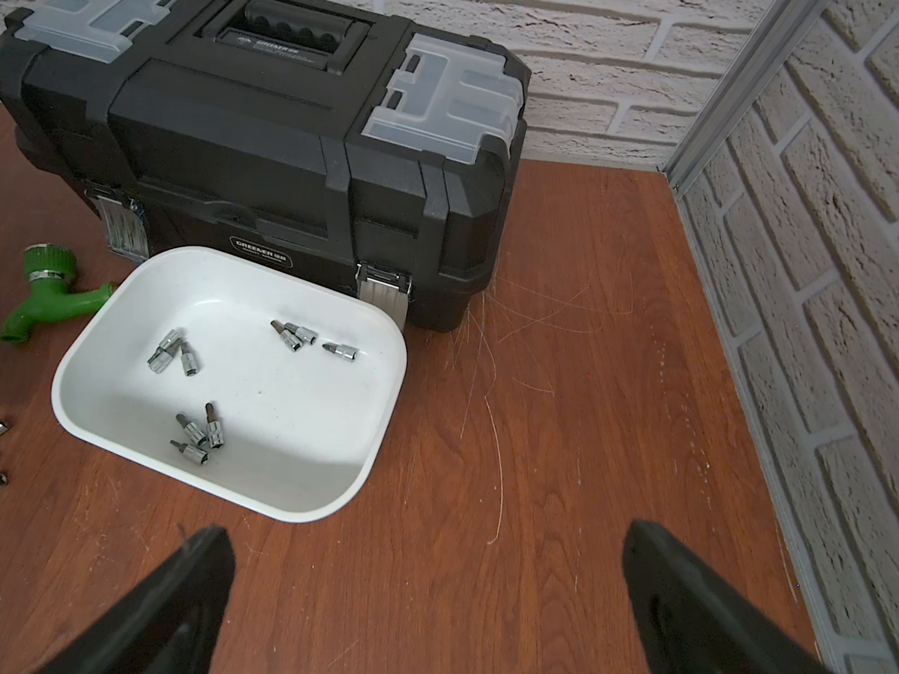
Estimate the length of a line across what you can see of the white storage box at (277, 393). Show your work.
Real span: about 24.5 cm
Opposite edges: (91, 321), (383, 435)
Span in pixels = sqrt((383 - 91)^2 + (435 - 321)^2) = 313 px
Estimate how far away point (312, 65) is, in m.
0.322
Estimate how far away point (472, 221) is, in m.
0.281
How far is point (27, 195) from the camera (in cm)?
45.5
